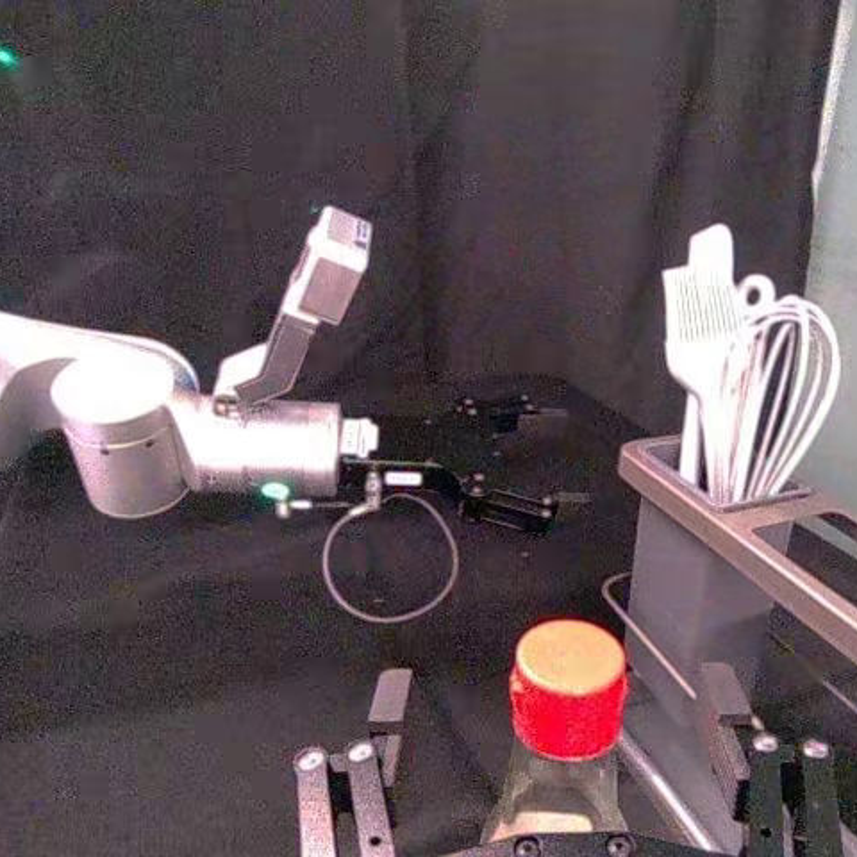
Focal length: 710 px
Q: Can you estimate how wide the red cap actually is?
A: roughly 3.0 cm
Q: The red cap — depth?
A: 17.7 cm from the camera.
